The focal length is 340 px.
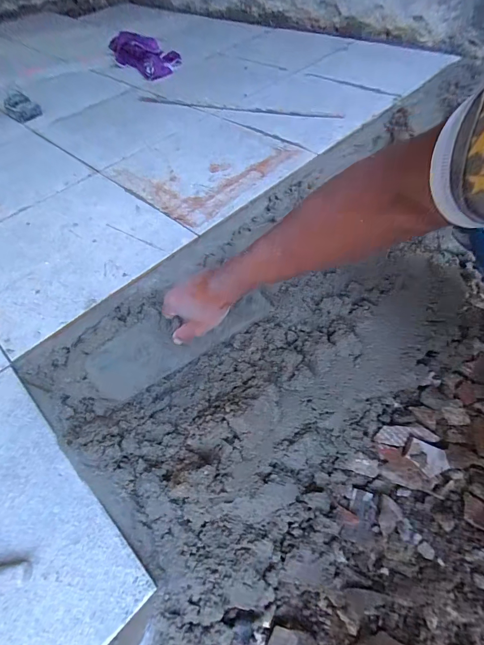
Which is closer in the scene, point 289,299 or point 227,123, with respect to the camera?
point 289,299

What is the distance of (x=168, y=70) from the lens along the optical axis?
1.28 metres

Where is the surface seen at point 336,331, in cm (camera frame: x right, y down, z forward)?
(14.9, 1.4, 53.8)

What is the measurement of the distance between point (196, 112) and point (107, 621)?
3.871ft

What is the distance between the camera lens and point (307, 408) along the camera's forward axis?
18.96 inches

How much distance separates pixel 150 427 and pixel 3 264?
1.639 ft

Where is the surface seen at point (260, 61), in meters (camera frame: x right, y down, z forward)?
(0.070, -0.979, 1.275)

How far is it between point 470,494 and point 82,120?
1397 mm

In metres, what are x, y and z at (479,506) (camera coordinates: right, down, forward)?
(0.312, 0.241, 0.448)

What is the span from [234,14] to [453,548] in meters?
2.16

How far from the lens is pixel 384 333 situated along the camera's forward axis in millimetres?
540

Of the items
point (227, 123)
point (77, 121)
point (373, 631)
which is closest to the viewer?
point (373, 631)

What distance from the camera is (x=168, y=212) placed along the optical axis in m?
0.76

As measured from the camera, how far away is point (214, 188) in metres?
0.79

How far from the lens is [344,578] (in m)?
0.41

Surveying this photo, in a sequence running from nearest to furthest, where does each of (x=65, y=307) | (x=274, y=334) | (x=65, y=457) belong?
(x=65, y=457) < (x=274, y=334) < (x=65, y=307)

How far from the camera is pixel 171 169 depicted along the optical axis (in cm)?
86.7

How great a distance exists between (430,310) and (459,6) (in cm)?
114.4

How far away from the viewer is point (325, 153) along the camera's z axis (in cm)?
85.5

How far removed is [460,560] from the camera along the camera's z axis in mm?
419

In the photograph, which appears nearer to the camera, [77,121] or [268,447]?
[268,447]

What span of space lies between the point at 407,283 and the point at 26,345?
0.66m

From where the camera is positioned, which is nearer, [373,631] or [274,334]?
[373,631]
